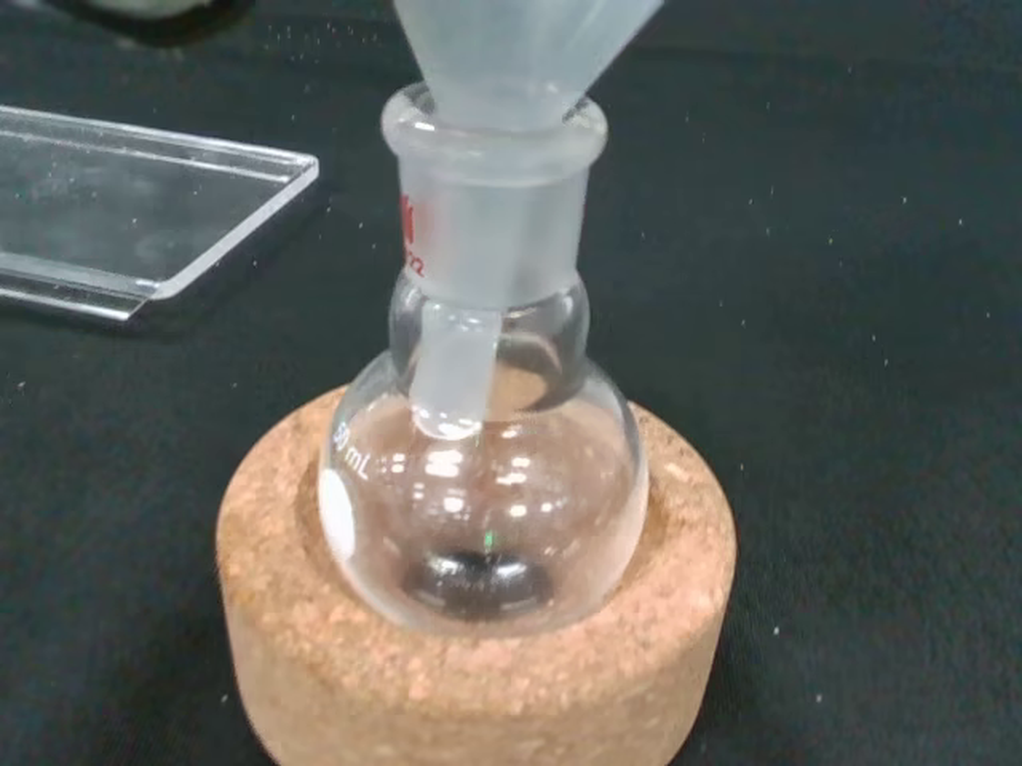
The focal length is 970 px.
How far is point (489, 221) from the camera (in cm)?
11.3
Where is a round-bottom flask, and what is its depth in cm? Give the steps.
Position in the image: (502, 527)
Endpoints: (325, 452), (644, 461)
Size in the image = sqrt((644 - 325)^2 + (461 - 452)^2) = 319 px
Real size ≈ 4.6 cm
Distance = focal length * real size / size in the image = 970 * 4.6 / 319 = 14.0 cm
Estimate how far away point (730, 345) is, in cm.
25.3
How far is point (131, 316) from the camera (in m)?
0.24
